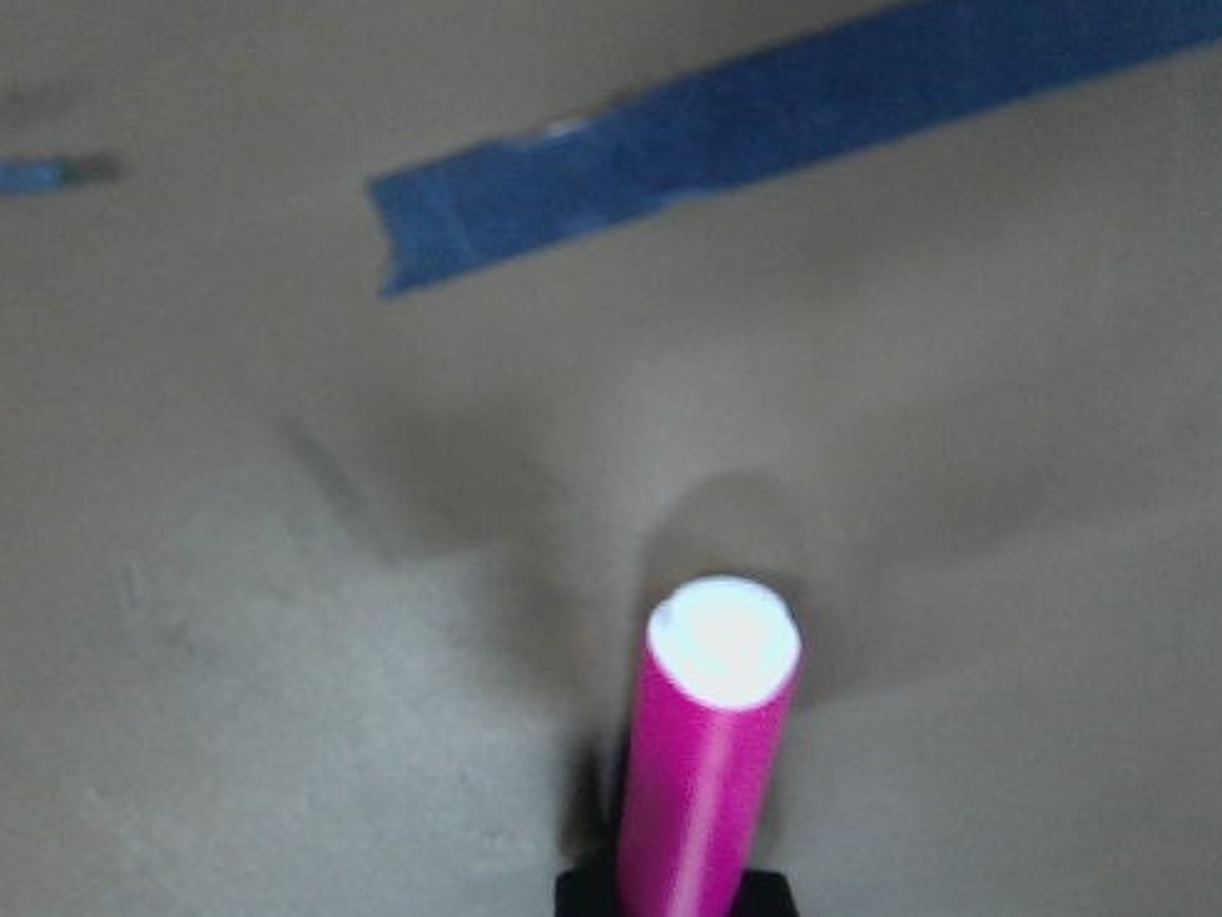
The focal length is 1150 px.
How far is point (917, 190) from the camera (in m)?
0.09
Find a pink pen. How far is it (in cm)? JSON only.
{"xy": [721, 652], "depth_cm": 11.4}
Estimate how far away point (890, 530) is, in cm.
11.7
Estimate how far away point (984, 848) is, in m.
0.15
